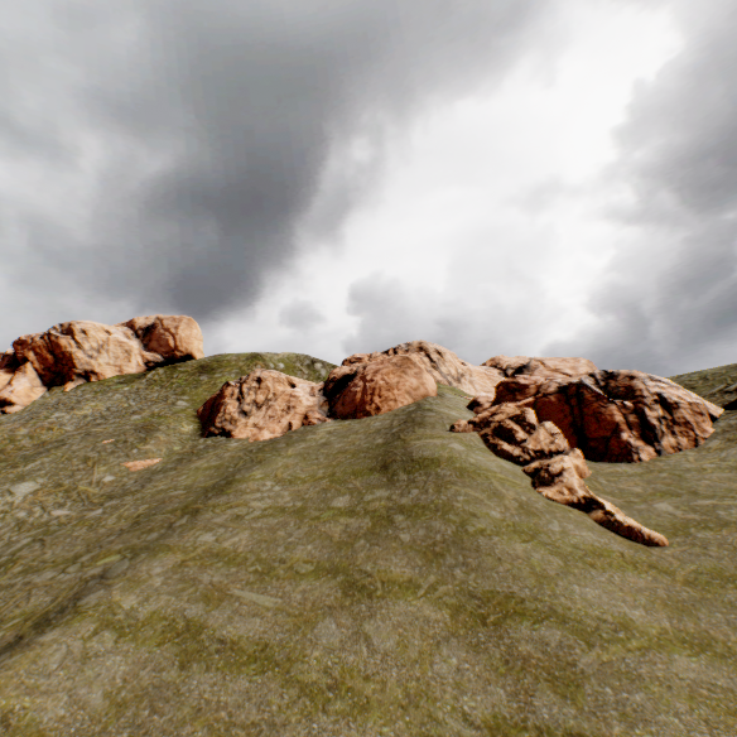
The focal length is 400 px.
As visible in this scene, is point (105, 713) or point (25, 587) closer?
point (105, 713)

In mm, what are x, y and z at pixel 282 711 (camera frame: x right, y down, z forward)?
(-1773, 6982, 8289)

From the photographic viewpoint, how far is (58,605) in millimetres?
12854

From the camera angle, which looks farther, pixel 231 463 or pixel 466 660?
pixel 231 463

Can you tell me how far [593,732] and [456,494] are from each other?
328 inches

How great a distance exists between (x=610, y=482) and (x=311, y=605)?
51.0 ft

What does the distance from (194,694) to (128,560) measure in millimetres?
7860

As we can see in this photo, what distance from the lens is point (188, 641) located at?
1030 centimetres

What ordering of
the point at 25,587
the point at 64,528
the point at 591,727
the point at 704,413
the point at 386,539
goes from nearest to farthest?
the point at 591,727
the point at 386,539
the point at 25,587
the point at 64,528
the point at 704,413

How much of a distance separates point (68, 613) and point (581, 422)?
25.6 m

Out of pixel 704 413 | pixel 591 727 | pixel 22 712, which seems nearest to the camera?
pixel 591 727

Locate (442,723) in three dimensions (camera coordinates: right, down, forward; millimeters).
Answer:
(1424, 6935, 8050)

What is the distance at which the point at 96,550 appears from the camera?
16.7 metres

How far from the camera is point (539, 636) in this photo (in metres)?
9.76

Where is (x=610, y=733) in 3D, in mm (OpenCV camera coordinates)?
(4339, 6589, 7541)

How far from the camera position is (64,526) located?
20.9 metres

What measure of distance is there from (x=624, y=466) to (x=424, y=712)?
1833cm

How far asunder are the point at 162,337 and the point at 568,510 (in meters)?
66.6

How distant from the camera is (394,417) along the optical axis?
2811cm

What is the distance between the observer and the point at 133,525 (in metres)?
18.6

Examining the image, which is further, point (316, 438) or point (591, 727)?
point (316, 438)

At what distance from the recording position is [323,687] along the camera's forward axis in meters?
8.84

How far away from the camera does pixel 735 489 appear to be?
1714 centimetres
